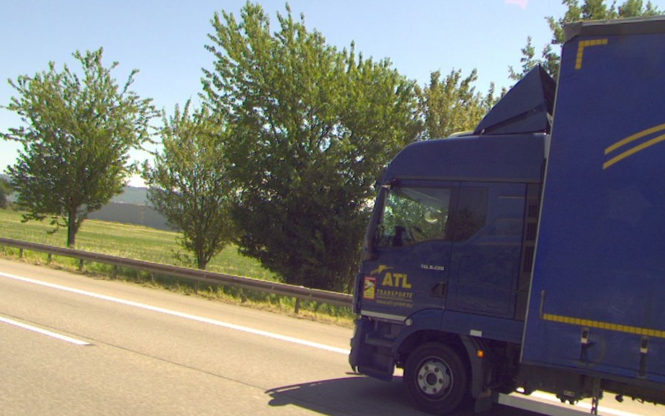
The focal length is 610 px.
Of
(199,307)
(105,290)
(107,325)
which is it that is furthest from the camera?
(105,290)

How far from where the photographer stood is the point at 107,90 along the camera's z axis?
3303cm

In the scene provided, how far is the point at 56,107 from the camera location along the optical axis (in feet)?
104

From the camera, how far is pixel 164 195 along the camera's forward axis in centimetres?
2867

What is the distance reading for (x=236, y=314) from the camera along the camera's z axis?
14523 mm

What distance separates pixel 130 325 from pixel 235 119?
14.6m

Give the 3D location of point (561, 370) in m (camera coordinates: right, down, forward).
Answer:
(2.39, 1.61, 6.09)

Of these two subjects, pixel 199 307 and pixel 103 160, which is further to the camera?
pixel 103 160

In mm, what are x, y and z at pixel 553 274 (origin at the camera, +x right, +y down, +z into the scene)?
(2182, 631, 5865)

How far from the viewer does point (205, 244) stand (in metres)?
29.2

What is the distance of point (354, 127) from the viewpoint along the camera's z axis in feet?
74.6

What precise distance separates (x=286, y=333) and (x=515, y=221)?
6.99 m

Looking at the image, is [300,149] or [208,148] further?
[208,148]

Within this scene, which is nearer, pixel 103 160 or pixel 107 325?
pixel 107 325

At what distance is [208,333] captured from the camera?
10.8 metres

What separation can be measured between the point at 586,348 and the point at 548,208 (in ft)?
4.53

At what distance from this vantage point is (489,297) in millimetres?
6205

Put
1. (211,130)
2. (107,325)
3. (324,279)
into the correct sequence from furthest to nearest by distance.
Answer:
(211,130)
(324,279)
(107,325)

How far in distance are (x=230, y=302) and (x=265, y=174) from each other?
7727 millimetres

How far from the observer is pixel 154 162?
96.2ft

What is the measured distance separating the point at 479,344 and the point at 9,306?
28.9 ft

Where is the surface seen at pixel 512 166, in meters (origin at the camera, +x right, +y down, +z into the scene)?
(1.89, -0.42, 6.33)

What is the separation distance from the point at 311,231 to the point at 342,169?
2525 millimetres
